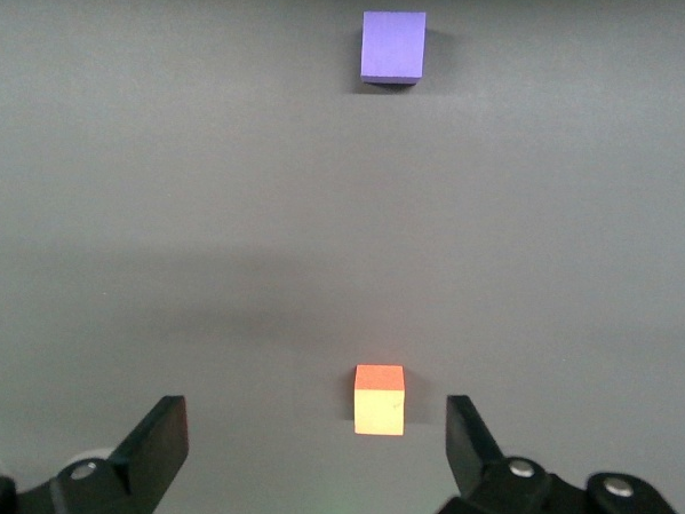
How long would a straight line from the orange block at pixel (380,400) to the purple block at pixel (395,47) be?
around 399 mm

So how far is pixel (400,458) from pixel (664,396)?
around 351 mm

Which sits closer to the camera, the orange block at pixel (380,400) or the purple block at pixel (395,47), in this frame?
the purple block

Need depth of pixel (676,49) from the camera.
around 468 mm

How far into the scene is pixel (400,458), counting from the camera?
around 624 mm

is pixel (651,113) further away than 210 mm from cam
Answer yes or no.
yes

Is pixel (81,78) at less than 740 mm from the camera? Answer yes or no.
yes

Checking: how far is pixel (674,194) from my camera right now?
around 504 mm

